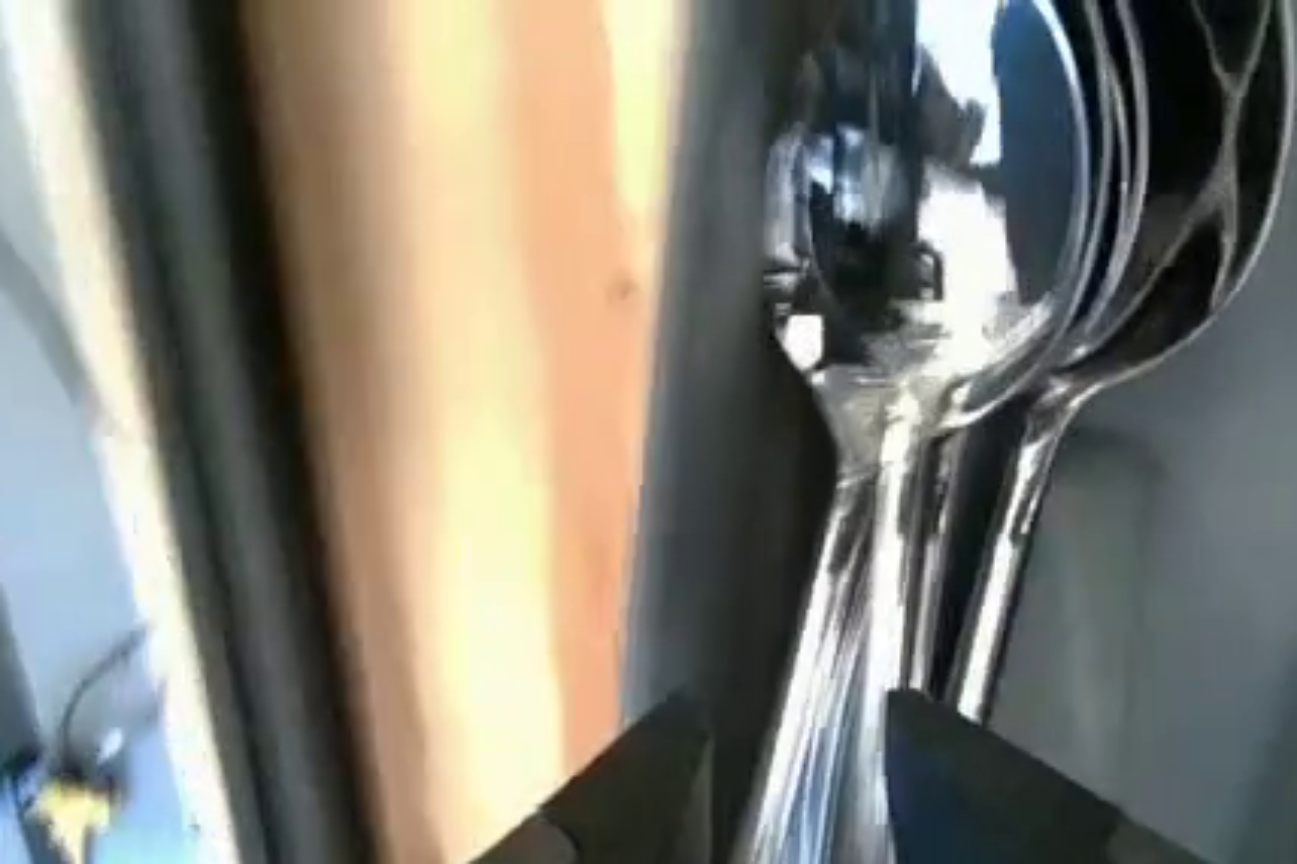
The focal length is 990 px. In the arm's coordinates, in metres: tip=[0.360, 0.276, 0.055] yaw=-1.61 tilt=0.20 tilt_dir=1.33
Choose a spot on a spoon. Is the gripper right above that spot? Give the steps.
Spoon: pixel (853, 607)
Spot straight below the gripper: (841, 615)
Error right in the image ≈ 0.002 m
Error up in the image ≈ 0.001 m
Image right, in the arm's axes = (cos(yaw), sin(yaw)) = (cos(-1.61), sin(-1.61)) = (-0.039, -0.999)
Image up, in the arm's axes = (-sin(yaw), cos(yaw)) = (0.999, -0.039)
Move = error right * image right + error up * image up = 0.002 * (-0.039, -0.999) + 0.001 * (0.999, -0.039) = (0.001, -0.002) m
Target = tip + move = (0.360, 0.276) + (0.001, -0.002) = (0.361, 0.274) m
Length of the move = sqrt(0.001^2 + (-0.002)^2) = 0.002 m
Lined up (within 0.02 m)? 0.002 < 0.02, so yes
